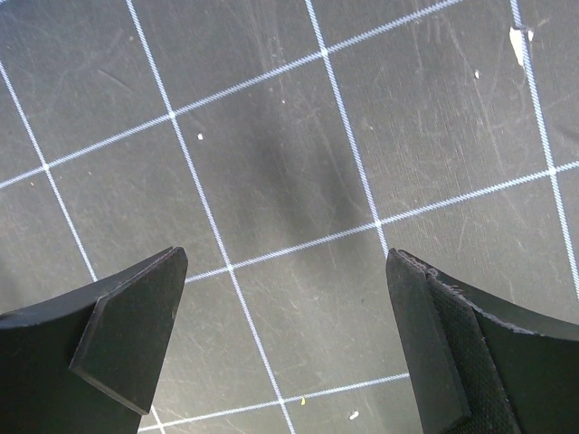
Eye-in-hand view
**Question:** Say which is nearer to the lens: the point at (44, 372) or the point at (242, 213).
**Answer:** The point at (44, 372).

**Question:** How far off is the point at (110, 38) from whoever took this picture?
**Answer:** 0.226 m.

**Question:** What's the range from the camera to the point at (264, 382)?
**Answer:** 0.260 m.

